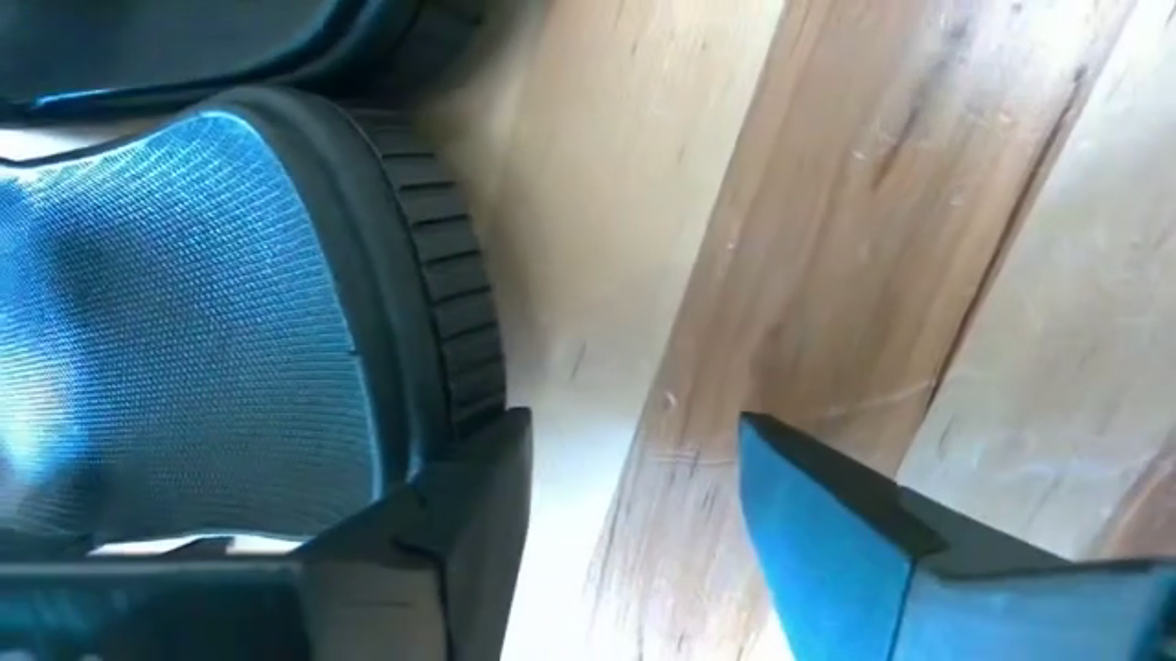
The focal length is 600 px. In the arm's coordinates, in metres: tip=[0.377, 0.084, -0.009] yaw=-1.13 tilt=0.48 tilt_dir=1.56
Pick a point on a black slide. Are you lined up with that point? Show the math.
Black slide: at (107, 56)
Going straight down, the gripper lands at: (660, 427)
Gap right in the image ≈ -0.103 m
Gap up in the image ≈ 0.074 m
Image right, in the arm's axes = (cos(yaw), sin(yaw)) = (cos(-1.13), sin(-1.13)) = (0.427, -0.904)
Image up, in the arm's axes = (-sin(yaw), cos(yaw)) = (0.904, 0.427)
Move = gap right · image right + gap up · image up = -0.103 · (0.427, -0.904) + 0.074 · (0.904, 0.427) = (0.023, 0.125) m
Target = tip + move = (0.377, 0.084) + (0.023, 0.125) = (0.400, 0.209) m
Length of the move = √(0.023² + 0.125²) = 0.127 m
Lined up (within 0.02 m)? 0.127 ≥ 0.02, so no
